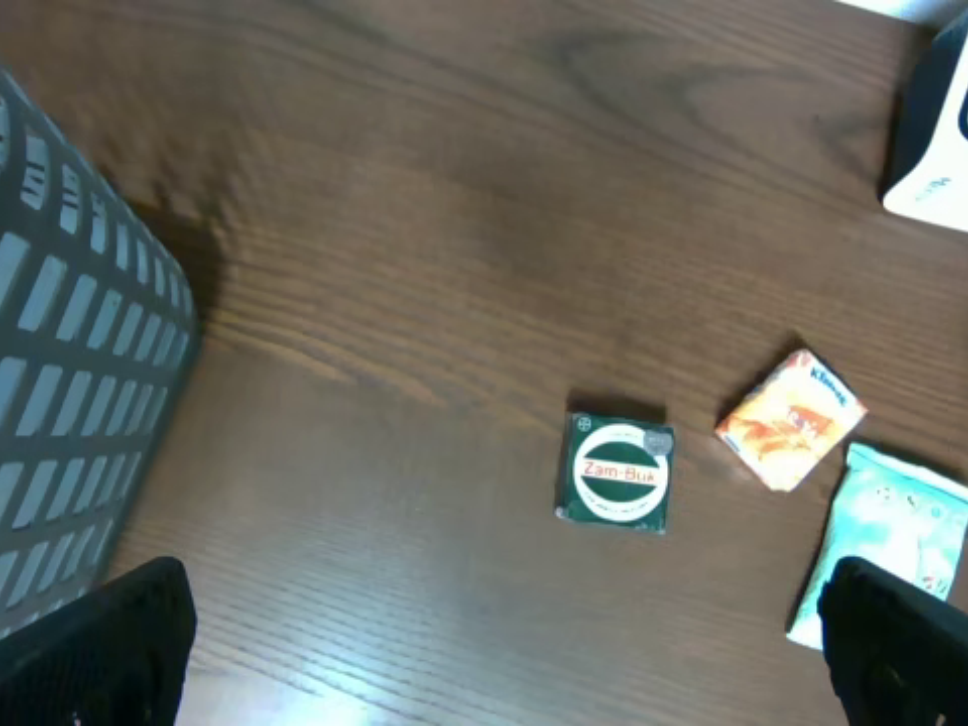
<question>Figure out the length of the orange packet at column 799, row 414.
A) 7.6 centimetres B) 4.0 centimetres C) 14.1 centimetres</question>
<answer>A)</answer>
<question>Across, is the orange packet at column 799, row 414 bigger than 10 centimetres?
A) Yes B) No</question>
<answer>B)</answer>
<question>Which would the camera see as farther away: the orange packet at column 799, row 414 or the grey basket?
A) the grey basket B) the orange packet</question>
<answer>B)</answer>
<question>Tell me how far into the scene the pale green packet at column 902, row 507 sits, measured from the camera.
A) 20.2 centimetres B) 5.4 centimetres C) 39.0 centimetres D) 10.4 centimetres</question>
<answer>C)</answer>
